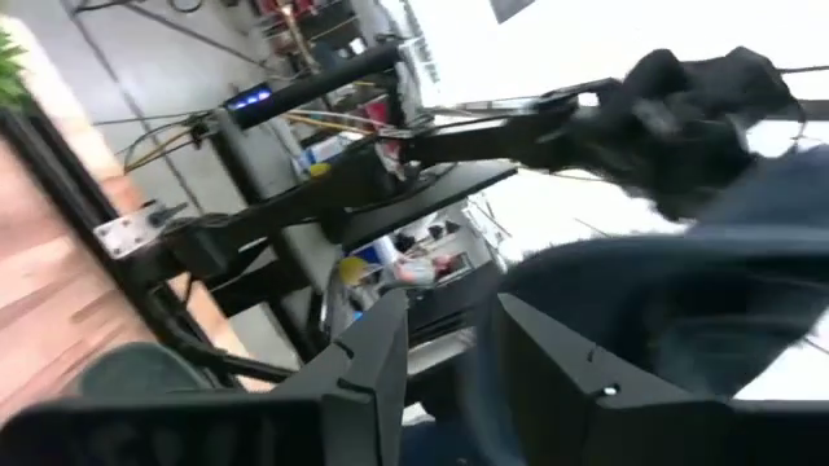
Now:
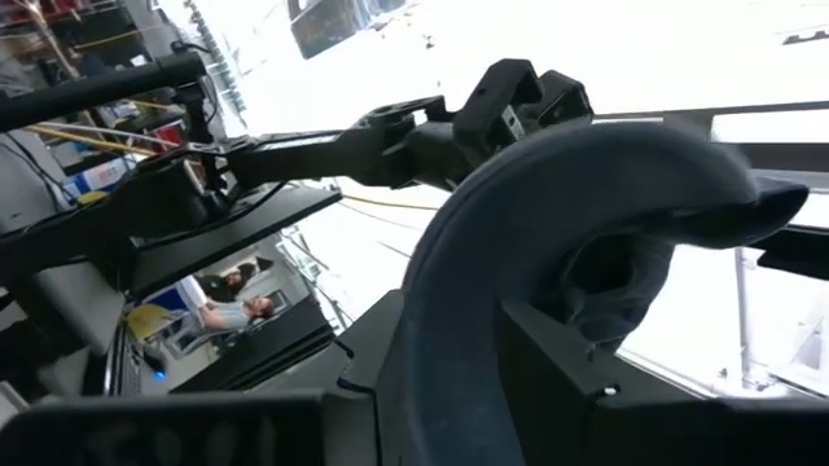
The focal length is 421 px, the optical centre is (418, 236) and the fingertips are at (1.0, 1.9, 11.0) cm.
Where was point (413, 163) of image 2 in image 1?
[571, 149]
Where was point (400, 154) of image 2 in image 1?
[558, 141]
